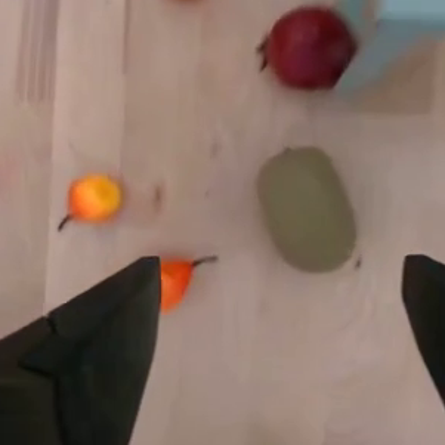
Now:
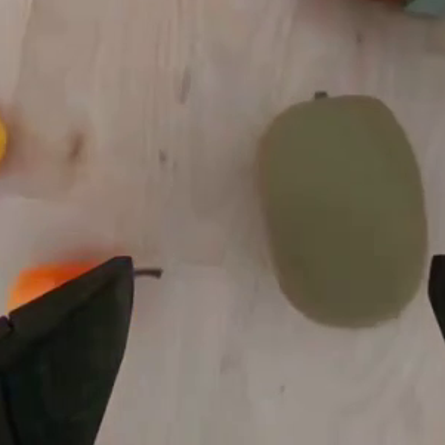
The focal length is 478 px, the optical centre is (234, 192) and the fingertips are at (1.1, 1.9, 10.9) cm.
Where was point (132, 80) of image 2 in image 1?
[184, 153]
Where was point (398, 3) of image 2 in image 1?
[326, 91]
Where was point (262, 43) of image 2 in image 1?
[255, 122]
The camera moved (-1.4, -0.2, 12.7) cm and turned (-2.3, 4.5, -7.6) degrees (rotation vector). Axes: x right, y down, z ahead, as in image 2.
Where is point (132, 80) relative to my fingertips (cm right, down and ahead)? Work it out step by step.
In image 1: (184, 153)
Lens distortion: small
Without the rotation = (184, 153) rotated by (2.3, -4.5, 7.6) degrees = (152, 124)
Parallax in y = 124 - 80 = 44 px
Pixels from centre = 124 - 192 = -68 px
Depth = (focal length * move down - pixels from centre * move ahead) / parallax = (478 * (-0.2) - (-68) * 12.7) / 44 = (-95.6 - (-863.6)) / 44 = 768 / 44 = 17.5 cm
Right of the camera = (x - centre x) * depth / focal length = (132 - 234) * 17.5 / 478 = -3.7 cm
Down from the camera = (y - centre y) * depth / focal length = (80 - 192) * 17.5 / 478 = -4.1 cm
From the fingertips = (right, down, depth) - fingertips = (-3.7, -4.1, 17.5) - (1.1, 1.9, 10.9) = (-4.8, -6.0, 6.6) cm
Between the fingers? no
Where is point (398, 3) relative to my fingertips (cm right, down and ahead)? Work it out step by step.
In image 1: (326, 91)
Lens distortion: small
Without the rotation = (326, 91) rotated by (2.3, -4.5, 7.6) degrees = (302, 83)
Parallax in x = 302 - 398 = -96 px
Pixels from centre = 302 - 234 = 68 px
Depth = (focal length * move right - pixels from centre * move ahead) / parallax = (478 * (-1.4) - 68 * 12.7) / (-96) = (-669.2 - 863.6) / (-96) = -1532.8 / (-96) = 16.0 cm
Right of the camera = (x - centre x) * depth / focal length = (398 - 234) * 16.0 / 478 = 5.5 cm
Down from the camera = (y - centre y) * depth / focal length = (3 - 192) * 16.0 / 478 = -6.3 cm
From the fingertips = (right, down, depth) - fingertips = (5.5, -6.3, 16.0) - (1.1, 1.9, 10.9) = (4.4, -8.2, 5.1) cm
Between the fingers? no
